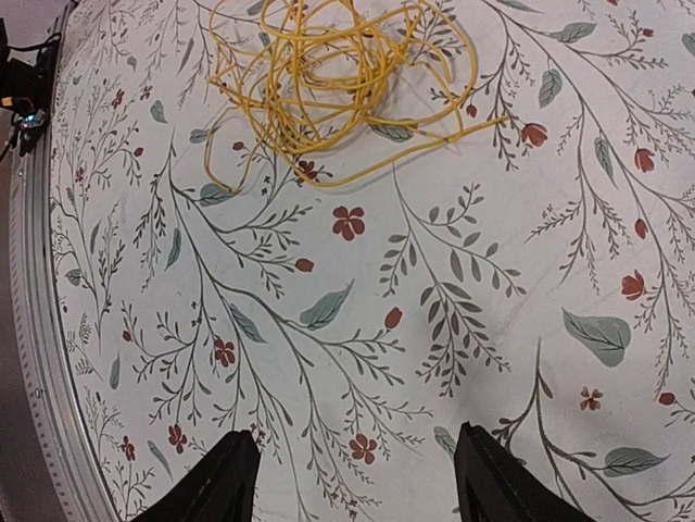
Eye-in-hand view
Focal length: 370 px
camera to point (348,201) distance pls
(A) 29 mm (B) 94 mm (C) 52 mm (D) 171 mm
D

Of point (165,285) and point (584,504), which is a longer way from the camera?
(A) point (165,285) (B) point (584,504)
A

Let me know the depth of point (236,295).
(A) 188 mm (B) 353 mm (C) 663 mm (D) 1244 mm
A

